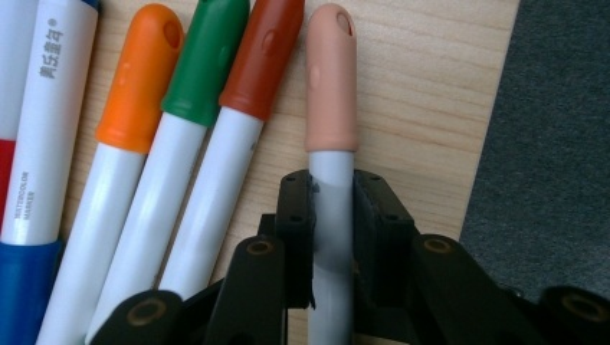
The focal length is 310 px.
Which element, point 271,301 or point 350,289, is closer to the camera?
point 271,301

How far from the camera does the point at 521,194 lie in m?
0.753

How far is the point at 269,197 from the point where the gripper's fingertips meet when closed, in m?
0.021

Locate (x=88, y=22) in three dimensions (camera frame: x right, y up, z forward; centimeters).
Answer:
(-7.2, 5.0, 10.4)

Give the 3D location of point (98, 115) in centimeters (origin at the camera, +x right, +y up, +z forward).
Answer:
(-7.5, 2.1, 11.3)

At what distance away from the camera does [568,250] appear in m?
0.757

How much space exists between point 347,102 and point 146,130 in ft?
0.216

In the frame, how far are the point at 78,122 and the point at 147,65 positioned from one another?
3.6 centimetres

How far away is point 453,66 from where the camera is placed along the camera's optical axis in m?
0.110

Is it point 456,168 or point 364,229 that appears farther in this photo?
point 456,168

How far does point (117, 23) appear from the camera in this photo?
0.367 feet

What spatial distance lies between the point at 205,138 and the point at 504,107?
83.0 cm

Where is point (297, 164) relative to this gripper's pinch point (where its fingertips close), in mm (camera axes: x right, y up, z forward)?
(-11, 9, 0)

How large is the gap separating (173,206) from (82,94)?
51 millimetres

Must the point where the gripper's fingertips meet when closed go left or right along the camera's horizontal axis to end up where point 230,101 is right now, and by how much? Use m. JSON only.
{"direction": "left", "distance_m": 0.032}

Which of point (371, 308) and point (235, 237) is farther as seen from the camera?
point (235, 237)

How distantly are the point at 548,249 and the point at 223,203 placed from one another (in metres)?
0.924

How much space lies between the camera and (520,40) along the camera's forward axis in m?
0.741

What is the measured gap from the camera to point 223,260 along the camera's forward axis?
0.110 m

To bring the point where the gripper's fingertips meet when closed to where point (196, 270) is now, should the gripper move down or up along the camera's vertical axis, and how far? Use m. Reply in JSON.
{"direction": "down", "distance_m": 0.026}

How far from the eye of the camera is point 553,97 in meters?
0.741

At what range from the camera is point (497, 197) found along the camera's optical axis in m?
0.756

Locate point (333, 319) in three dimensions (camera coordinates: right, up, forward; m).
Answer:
(0.008, -0.040, 0.085)

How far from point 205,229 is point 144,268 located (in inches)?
0.98

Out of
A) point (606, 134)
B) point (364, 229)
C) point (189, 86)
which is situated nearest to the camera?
point (364, 229)

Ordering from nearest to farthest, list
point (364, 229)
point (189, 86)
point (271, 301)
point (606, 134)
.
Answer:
point (271, 301), point (364, 229), point (189, 86), point (606, 134)

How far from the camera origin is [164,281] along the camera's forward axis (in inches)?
4.08
